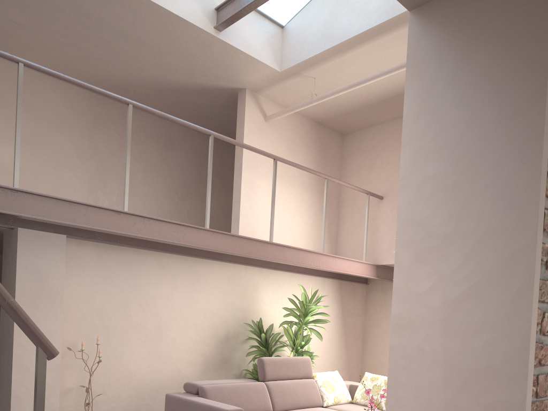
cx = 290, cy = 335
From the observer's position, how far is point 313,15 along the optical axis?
17.4 ft

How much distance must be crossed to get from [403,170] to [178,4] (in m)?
4.53

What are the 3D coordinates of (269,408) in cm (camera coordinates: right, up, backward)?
(-22, -76, -503)

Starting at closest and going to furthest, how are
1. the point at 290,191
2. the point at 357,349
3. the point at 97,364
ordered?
the point at 97,364, the point at 290,191, the point at 357,349

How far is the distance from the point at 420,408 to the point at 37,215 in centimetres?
356

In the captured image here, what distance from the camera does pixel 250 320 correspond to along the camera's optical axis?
624cm

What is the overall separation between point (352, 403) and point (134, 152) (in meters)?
4.66

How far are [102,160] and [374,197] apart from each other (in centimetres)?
378

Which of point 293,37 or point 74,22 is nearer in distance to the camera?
point 74,22

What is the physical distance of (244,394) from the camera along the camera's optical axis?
4.88 meters

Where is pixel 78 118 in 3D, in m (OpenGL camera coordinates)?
(-2.78, 2.85, -6.37)

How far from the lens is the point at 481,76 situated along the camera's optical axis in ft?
4.01

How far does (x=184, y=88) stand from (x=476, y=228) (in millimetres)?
6029

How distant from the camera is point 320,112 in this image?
6.68 metres

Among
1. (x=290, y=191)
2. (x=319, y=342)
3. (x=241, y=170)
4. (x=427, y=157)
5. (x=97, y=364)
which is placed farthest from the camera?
(x=319, y=342)

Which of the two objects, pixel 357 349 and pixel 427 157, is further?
pixel 357 349

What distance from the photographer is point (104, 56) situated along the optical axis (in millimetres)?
5537

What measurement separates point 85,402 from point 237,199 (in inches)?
122

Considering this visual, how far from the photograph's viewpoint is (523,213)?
1.14 meters

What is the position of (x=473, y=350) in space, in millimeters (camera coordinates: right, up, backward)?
(461, -40, -1223)

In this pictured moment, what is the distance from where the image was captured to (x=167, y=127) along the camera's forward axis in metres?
7.26

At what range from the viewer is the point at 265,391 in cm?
509

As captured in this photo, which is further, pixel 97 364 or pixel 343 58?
pixel 343 58
